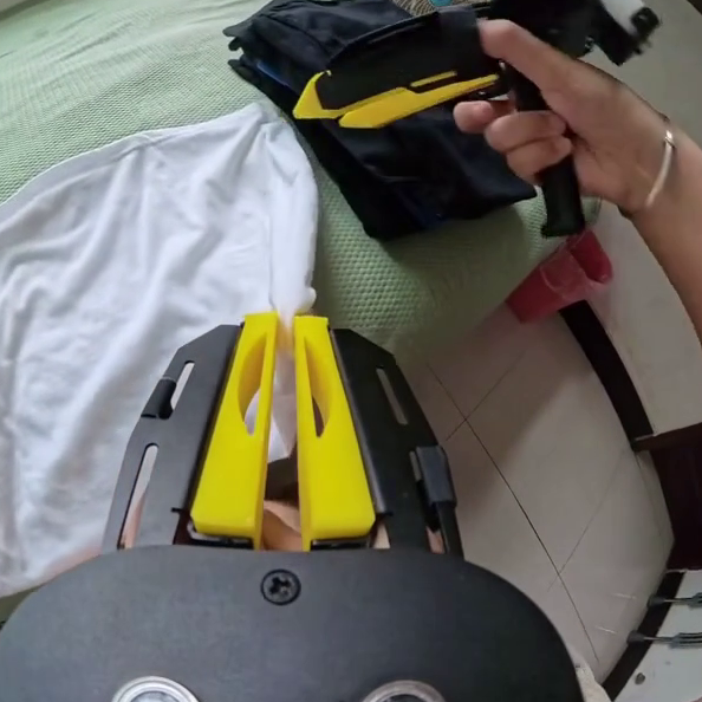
1. What's the depth to the spot at (508,478)?
approximately 899mm
2. What's the depth to the spot at (407,317)?
approximately 345mm
3. What's the depth to the spot at (459,326)?
approximately 409mm
4. What's the depth to the spot at (77,453)?
approximately 198mm
5. What's the depth to the spot at (538,465)?
approximately 947mm
6. What's the depth to the spot at (435,405)?
approximately 874mm
